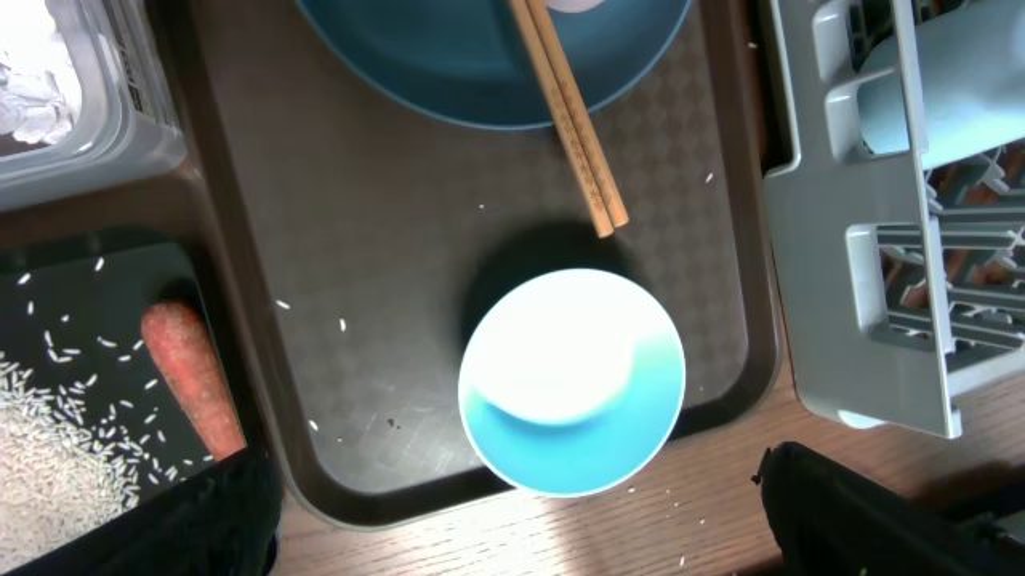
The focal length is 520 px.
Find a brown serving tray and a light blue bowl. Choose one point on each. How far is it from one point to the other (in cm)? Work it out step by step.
Brown serving tray: at (393, 213), depth ≈ 28.3 cm
Light blue bowl: at (570, 458), depth ≈ 29.3 cm
Offset in the image plane ≈ 16.8 cm
Depth offset = 29.3 - 28.3 = 1.0 cm
Distance = sqrt(offset in the image plane^2 + depth offset^2) = sqrt(16.8^2 + 1.0^2) = 16.8 cm
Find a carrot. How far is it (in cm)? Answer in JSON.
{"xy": [176, 336], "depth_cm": 24.7}
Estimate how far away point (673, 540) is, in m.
0.345
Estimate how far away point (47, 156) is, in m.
0.169
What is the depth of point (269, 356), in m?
0.275
